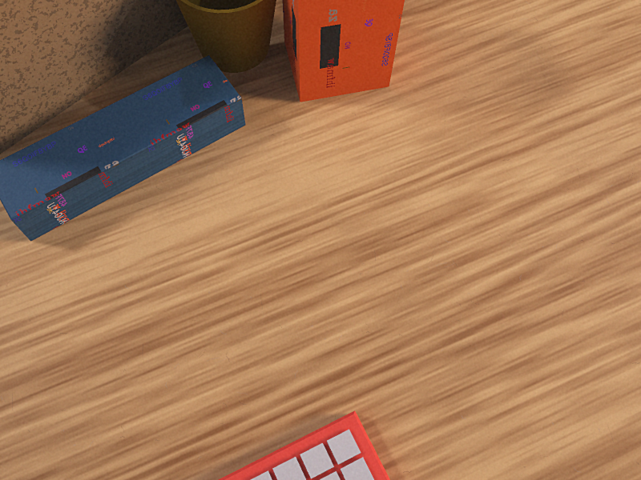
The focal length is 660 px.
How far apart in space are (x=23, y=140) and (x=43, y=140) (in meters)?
0.056

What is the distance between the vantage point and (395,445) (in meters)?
0.439

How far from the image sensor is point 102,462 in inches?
16.99

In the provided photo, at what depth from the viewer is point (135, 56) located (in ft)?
1.837

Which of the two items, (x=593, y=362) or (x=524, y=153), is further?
(x=524, y=153)

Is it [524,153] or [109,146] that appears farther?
[524,153]

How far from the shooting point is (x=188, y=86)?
20.04 inches

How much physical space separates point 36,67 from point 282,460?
0.333 meters

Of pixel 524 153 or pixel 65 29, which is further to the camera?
pixel 524 153

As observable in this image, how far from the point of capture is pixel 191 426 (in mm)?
442

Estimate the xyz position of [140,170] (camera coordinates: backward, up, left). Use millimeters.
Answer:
(-504, 53, 136)

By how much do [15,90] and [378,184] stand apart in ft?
0.921

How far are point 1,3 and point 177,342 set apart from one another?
25.3 cm

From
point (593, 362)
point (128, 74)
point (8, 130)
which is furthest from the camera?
point (128, 74)

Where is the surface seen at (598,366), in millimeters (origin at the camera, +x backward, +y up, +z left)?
(-464, -88, -194)

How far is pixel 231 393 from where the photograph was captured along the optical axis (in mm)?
451

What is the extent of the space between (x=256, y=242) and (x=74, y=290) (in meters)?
0.135

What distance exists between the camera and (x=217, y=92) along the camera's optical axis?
50.7 cm

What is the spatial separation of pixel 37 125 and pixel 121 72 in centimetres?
8.2

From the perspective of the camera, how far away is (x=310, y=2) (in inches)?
17.71

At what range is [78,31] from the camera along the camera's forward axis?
1.631ft

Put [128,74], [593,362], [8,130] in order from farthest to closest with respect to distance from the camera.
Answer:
[128,74], [8,130], [593,362]

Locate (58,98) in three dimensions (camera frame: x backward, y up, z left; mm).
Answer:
(-529, 113, 209)
